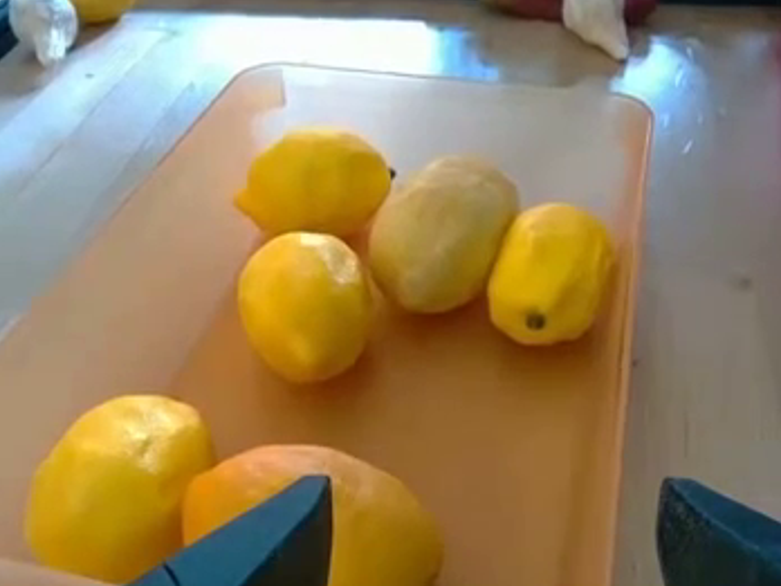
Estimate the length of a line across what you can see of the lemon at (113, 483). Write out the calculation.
Real span ≈ 4.1 cm
Endpoints: (45, 458), (178, 508)
Span in pixels = √((178 − 45)² + (508 − 458)²) = 142 px
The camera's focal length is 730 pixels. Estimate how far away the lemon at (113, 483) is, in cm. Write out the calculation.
Distance from the camera = focal length × real span / span in pixels = 730 × 4.1 / 142 = 21.1 cm
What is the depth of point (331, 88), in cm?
34.1
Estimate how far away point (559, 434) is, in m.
0.268
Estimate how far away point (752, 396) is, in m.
0.280
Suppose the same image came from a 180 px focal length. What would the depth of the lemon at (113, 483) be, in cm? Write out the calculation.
Distance from the camera = focal length × real span / span in pixels = 180 × 4.1 / 142 = 5.2 cm
